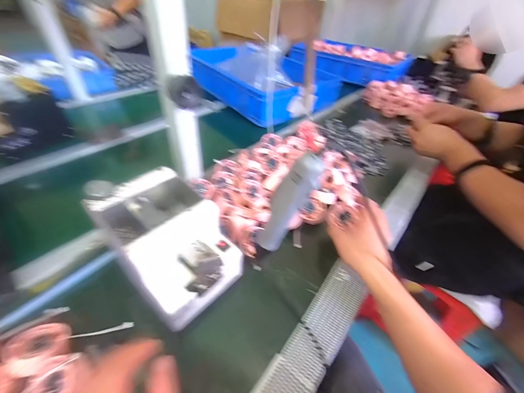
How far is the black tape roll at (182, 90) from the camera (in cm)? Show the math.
Endpoints: (167, 92), (202, 92)
Actual size ≈ 5.9 cm
Size in the image = 202 - 167 = 35 px
Focal length ≈ 230 px
Depth = focal length · actual size / size in the image = 230 · 5.9 / 35 = 38.8 cm
